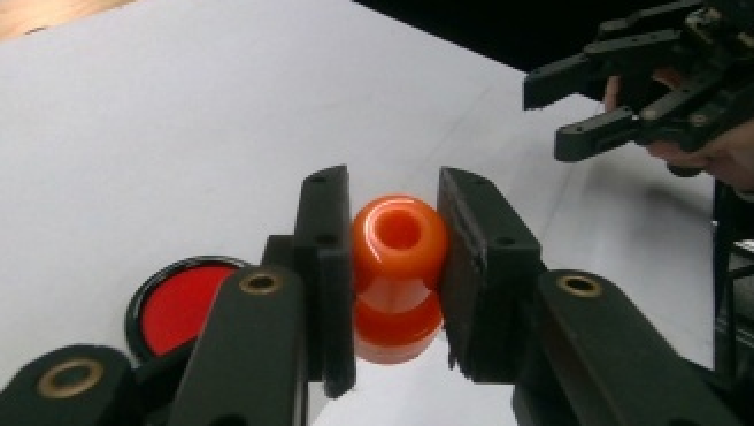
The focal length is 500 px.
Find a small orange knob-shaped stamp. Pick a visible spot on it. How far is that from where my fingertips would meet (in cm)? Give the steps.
Where the fingertips would meet: at (380, 236), depth ≈ 10.8 cm
Small orange knob-shaped stamp: at (396, 226), depth ≈ 10.2 cm
Ahead = object depth − fingertip depth = 10.2 − 10.8 = -0.6 cm
Right of the fingertips ≈ 0.3 cm
Down from the fingertips ≈ -0.2 cm
Straight-line distance = √(ahead² + right² + down²) = √((-0.6)² + 0.3² + (-0.2)²) = 0.7 cm
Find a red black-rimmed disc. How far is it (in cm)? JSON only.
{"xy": [171, 305], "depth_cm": 21.3}
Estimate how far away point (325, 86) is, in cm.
38.9
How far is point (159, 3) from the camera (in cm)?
42.9
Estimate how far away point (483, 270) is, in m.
0.082
